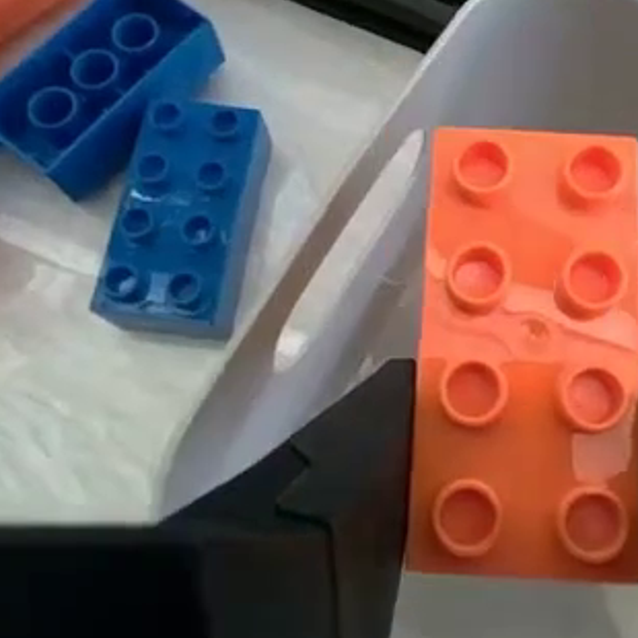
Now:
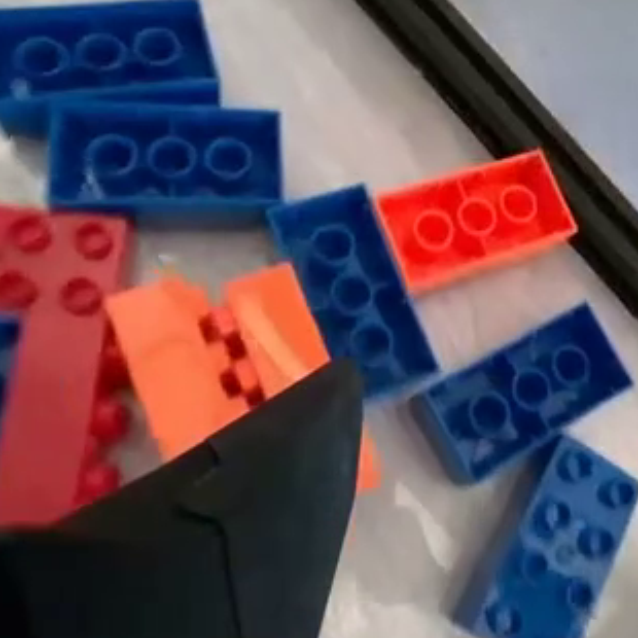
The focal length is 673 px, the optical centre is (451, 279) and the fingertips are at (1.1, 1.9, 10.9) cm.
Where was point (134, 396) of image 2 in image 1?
out of view
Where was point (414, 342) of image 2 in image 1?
out of view
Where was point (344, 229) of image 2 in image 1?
out of view
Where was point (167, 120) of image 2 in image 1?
out of view
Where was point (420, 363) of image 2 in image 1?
out of view
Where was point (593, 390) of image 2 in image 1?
[165, 44]
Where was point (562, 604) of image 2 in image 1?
[179, 241]
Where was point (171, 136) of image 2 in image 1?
out of view
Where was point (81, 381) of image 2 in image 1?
out of view
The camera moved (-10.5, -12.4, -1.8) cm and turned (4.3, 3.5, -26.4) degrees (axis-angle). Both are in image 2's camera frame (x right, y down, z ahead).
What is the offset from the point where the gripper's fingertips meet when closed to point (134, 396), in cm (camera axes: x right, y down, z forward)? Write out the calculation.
In image 1: out of view, so can't triangulate
Estimated depth ~ 18.5 cm
Right of the camera = (x - centre x) * depth / focal length = (134 - 451) * 18.5 / 673 = -8.7 cm
Down from the camera = (y - centre y) * depth / focal length = (396 - 279) * 18.5 / 673 = 3.2 cm
From the fingertips = (right, down, depth) - fingertips = (-8.7, 3.2, 18.5) - (1.1, 1.9, 10.9) = (-9.8, 1.3, 7.6) cm
Between the fingers? no
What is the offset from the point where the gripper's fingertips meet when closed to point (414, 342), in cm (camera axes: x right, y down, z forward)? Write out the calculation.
In image 1: out of view, so can't triangulate
Estimated depth ~ 20.4 cm
Right of the camera = (x - centre x) * depth / focal length = (414 - 451) * 20.4 / 673 = -1.1 cm
Down from the camera = (y - centre y) * depth / focal length = (342 - 279) * 20.4 / 673 = 1.9 cm
From the fingertips = (right, down, depth) - fingertips = (-1.1, 1.9, 20.4) - (1.1, 1.9, 10.9) = (-2.2, 0.0, 9.5) cm
Between the fingers? no
